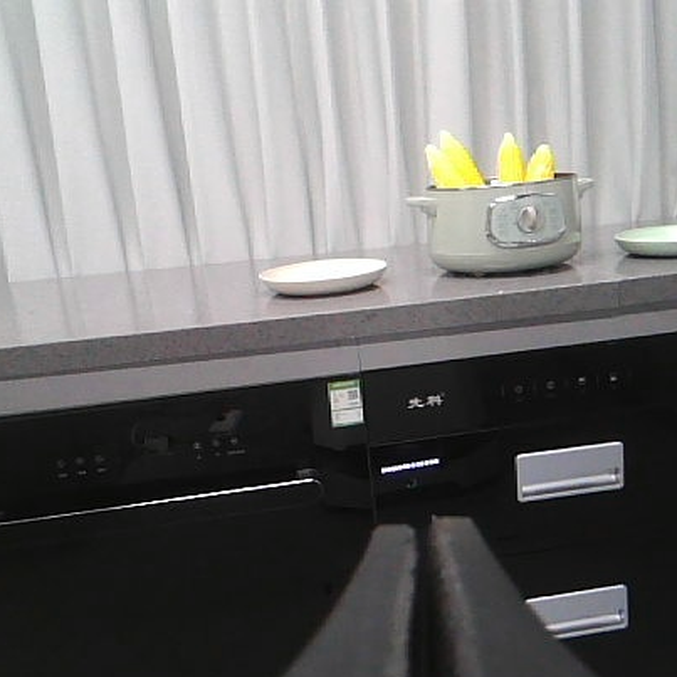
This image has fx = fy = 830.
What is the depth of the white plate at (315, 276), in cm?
120.3
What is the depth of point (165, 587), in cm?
116.0
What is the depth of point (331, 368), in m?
1.126
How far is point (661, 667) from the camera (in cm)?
134.1
